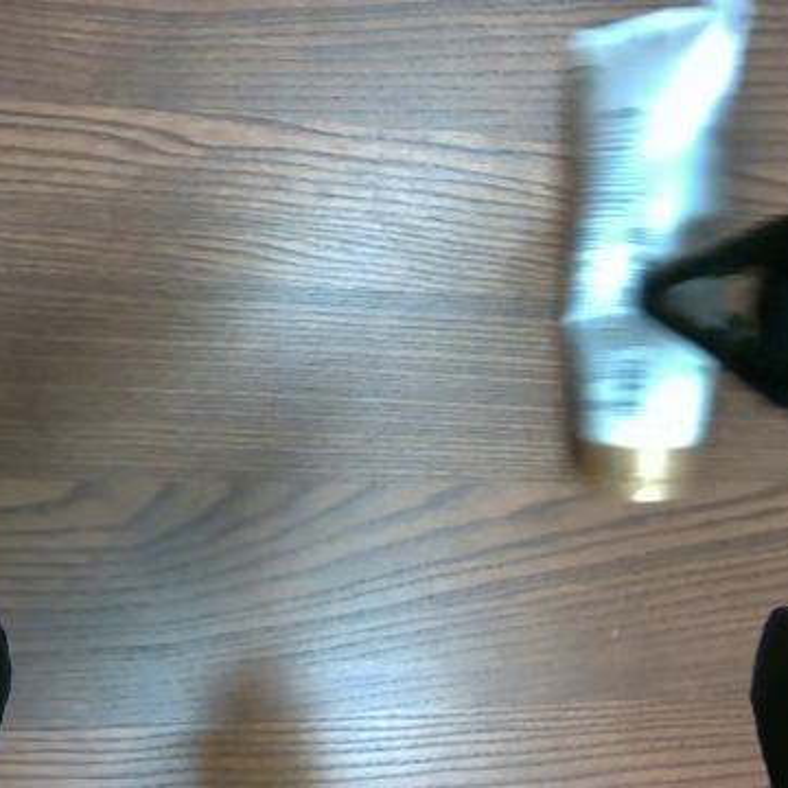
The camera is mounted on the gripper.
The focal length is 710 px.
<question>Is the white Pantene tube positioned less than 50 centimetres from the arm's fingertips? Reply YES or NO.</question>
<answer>YES</answer>
